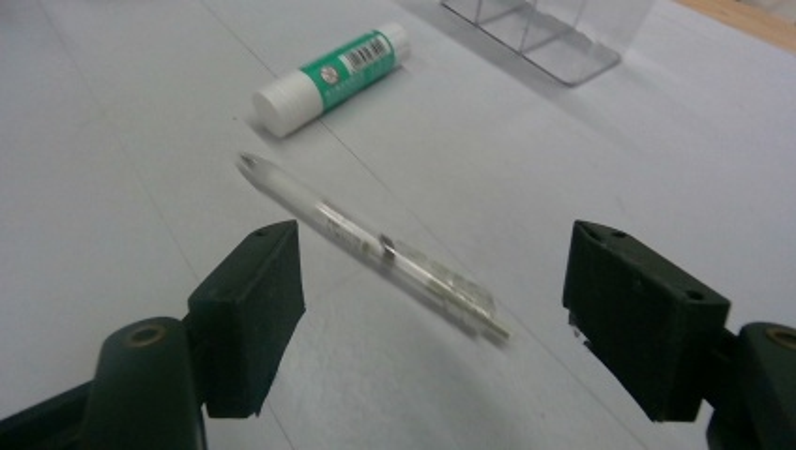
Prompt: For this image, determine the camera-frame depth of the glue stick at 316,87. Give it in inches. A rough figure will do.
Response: 8 in

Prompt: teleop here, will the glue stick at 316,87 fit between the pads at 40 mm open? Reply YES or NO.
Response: YES

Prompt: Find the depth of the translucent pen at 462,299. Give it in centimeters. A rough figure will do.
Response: 16 cm

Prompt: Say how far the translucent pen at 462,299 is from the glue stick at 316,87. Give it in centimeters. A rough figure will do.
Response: 13 cm

